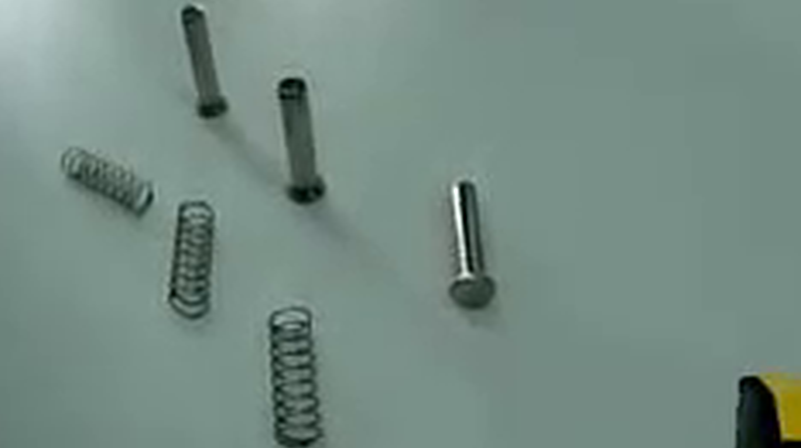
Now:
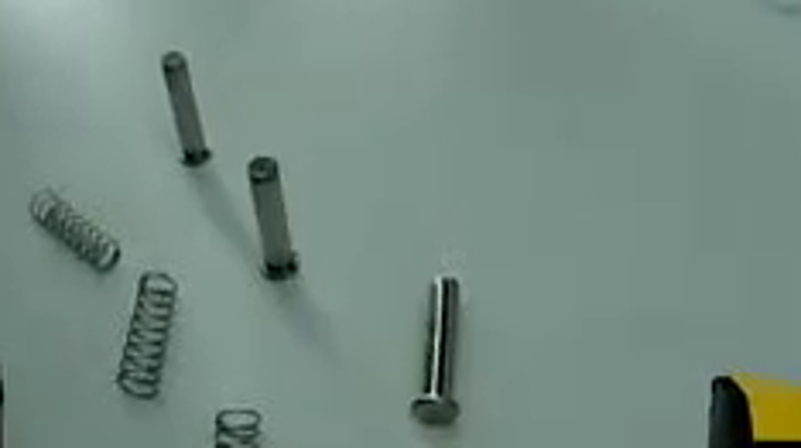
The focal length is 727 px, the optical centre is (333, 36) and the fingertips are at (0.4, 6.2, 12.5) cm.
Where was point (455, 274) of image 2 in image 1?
[470, 178]
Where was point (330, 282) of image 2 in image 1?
[355, 201]
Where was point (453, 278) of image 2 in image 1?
[469, 181]
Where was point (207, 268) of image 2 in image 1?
[238, 199]
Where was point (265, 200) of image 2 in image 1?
[293, 122]
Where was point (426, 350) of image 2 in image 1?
[453, 244]
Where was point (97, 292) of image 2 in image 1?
[135, 231]
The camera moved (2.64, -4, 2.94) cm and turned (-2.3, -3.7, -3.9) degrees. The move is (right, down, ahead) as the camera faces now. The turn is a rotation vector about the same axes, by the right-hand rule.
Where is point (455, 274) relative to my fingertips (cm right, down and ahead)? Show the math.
Match in image 1: (470, 178)
Lens distortion: small
Without the rotation = (470, 178) rotated by (2.3, 3.7, 3.9) degrees = (509, 160)
Disparity in y = 160 − 274 = -114 px
Pixels from centre = 160 − 36 = 124 px
Depth = (focal length × move down − pixels from centre × move ahead) / disparity = (727 × (-4) − 124 × 2.94) / (-114) = (-2908 − 364.56) / (-114) = -3272.56 / (-114) = 28.7 cm
Right of the camera ≈ 5.1 cm
Down from the camera ≈ 9.9 cm
Offset = (right, down, depth) − fingertips = (5.1, 9.9, 28.7) − (0.4, 6.2, 12.5) = (4.7, 3.7, 16.2) cm
Between the fingers? no
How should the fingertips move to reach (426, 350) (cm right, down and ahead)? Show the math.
Match in image 1: (453, 244)
Lens distortion: too large to triangulate
Estimated depth ≈ 24.5 cm
Right of the camera ≈ 3.4 cm
Down from the camera ≈ 11.4 cm
Offset = (right, down, depth) − fingertips = (3.4, 11.4, 24.5) − (0.4, 6.2, 12.5) = (3.0, 5.2, 12.0) cm
Between the fingers? no
